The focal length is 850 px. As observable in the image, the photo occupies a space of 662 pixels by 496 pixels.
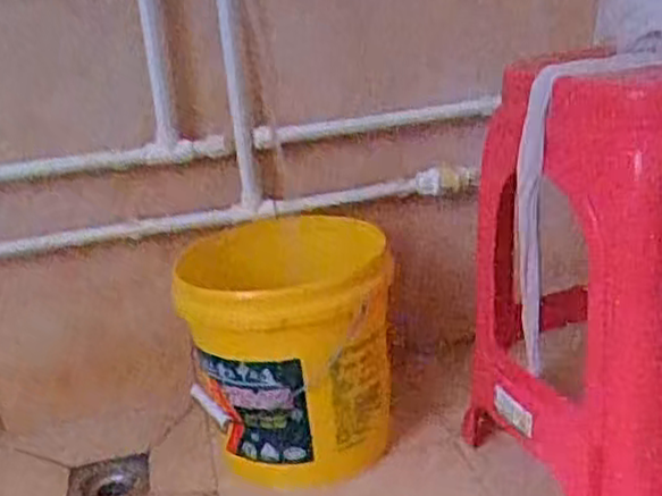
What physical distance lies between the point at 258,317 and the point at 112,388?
0.398 metres

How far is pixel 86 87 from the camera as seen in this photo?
110.4 centimetres

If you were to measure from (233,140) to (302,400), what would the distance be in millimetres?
393

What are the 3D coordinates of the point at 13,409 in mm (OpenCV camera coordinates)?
(-463, 235, 1250)

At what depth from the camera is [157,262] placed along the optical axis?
1.216 m

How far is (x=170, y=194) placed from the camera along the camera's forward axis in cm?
122.6

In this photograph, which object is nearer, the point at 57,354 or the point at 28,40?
the point at 28,40

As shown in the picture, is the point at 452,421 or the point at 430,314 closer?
the point at 452,421

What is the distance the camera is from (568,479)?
2.967 ft

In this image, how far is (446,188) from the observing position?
49.64 inches

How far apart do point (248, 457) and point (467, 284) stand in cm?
52.7

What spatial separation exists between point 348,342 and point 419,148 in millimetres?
401

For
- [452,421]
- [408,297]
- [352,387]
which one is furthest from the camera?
[408,297]

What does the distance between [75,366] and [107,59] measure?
451 mm

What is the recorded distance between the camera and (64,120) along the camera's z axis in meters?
1.138

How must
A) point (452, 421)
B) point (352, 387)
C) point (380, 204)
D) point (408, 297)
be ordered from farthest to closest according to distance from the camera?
1. point (408, 297)
2. point (380, 204)
3. point (452, 421)
4. point (352, 387)

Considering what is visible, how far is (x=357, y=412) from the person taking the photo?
1.042 m

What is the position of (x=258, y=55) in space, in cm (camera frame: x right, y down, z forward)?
(-9.1, -24.2, 107.3)

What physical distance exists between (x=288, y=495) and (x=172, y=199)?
1.494 feet

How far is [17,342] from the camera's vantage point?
123.4cm

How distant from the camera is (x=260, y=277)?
4.054 feet

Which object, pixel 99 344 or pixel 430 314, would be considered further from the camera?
pixel 430 314

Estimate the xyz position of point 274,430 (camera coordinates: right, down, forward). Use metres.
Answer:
(-0.068, 0.220, 1.025)
